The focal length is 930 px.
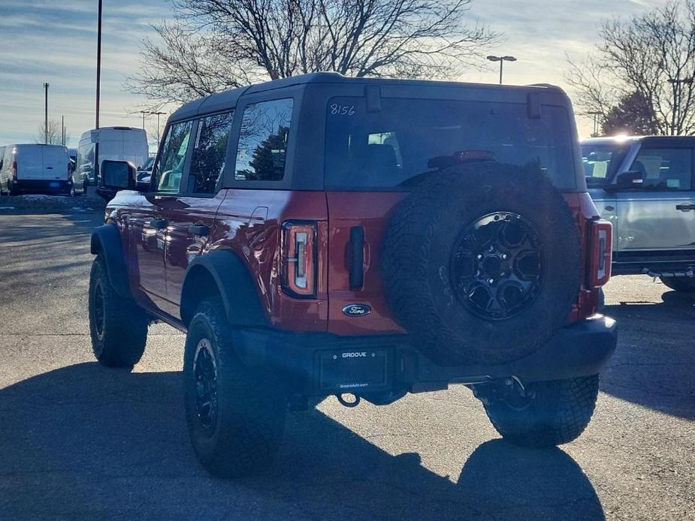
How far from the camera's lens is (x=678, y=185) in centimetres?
1045

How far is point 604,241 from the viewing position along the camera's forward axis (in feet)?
15.1

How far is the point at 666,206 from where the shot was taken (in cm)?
1023

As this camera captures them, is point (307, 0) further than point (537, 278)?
Yes

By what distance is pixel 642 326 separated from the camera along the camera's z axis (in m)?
9.20

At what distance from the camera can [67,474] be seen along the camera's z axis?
4.51 meters

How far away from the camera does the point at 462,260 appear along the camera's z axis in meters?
3.93

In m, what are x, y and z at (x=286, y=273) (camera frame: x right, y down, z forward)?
(-0.26, 0.06, 4.01)

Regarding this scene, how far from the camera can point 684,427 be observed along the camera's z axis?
18.0 feet

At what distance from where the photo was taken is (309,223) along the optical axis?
13.0 feet

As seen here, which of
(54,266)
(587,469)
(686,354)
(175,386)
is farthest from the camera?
(54,266)

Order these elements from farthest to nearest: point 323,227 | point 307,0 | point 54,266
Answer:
point 307,0 > point 54,266 > point 323,227

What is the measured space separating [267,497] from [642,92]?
3158 cm

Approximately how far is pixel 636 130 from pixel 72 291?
30837mm

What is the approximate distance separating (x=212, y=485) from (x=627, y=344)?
16.1 ft

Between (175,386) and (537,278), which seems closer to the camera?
(537,278)

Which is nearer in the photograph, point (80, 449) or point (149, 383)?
point (80, 449)

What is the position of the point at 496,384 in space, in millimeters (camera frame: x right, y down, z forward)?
(727, 608, 4547)

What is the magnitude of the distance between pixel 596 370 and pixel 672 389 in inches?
90.8

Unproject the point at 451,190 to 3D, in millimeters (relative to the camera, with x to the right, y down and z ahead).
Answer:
(434, -292, 3867)

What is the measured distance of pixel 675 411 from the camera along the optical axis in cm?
588

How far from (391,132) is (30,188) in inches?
1319

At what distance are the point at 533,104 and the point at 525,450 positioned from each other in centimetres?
186
